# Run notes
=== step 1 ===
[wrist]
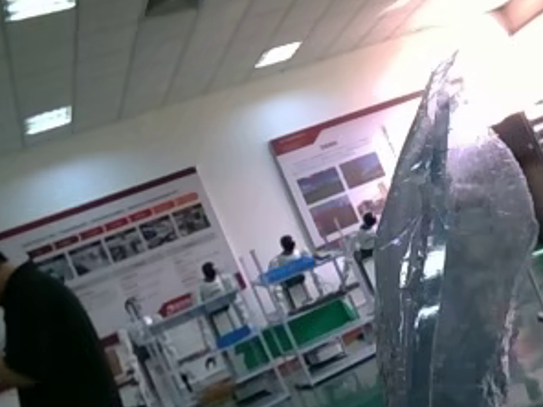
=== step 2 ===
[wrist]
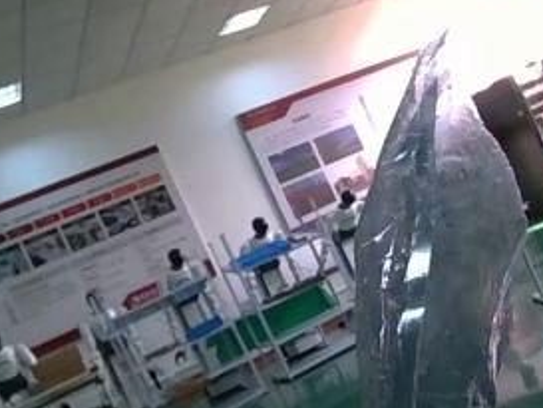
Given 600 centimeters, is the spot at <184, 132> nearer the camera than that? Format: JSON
{"value": false}
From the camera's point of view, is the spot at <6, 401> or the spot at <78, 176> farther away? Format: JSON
{"value": "spot at <78, 176>"}
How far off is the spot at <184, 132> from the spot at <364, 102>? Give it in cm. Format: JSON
{"value_cm": 208}
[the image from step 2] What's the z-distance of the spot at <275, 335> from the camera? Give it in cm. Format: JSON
{"value_cm": 695}
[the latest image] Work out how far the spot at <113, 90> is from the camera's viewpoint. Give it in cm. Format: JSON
{"value_cm": 856}
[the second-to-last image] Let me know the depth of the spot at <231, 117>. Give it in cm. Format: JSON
{"value_cm": 868}
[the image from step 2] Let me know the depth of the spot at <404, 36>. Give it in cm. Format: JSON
{"value_cm": 924}
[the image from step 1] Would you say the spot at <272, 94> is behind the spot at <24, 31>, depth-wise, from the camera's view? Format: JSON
{"value": true}
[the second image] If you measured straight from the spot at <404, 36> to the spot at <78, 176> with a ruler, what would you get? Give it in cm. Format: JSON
{"value_cm": 407}
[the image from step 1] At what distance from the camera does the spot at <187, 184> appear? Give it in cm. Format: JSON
{"value_cm": 837}
